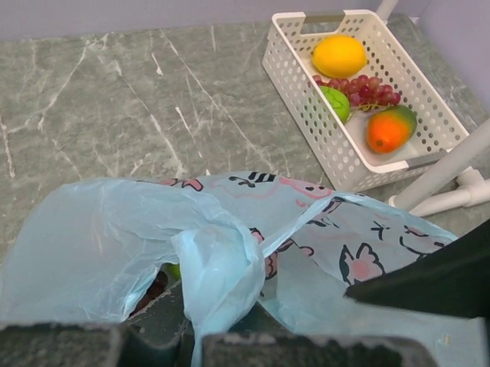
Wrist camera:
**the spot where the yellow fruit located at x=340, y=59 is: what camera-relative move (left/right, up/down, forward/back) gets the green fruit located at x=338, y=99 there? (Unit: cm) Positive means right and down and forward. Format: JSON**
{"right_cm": 2.6, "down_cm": -8.8, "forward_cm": 7.7}

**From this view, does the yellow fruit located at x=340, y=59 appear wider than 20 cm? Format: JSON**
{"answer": false}

